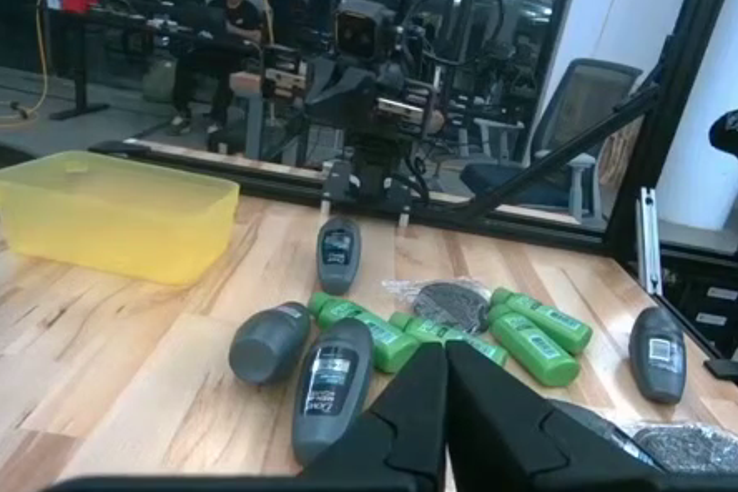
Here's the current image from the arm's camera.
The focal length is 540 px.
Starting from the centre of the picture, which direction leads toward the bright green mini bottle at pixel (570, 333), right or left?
right

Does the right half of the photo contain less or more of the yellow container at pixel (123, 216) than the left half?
less

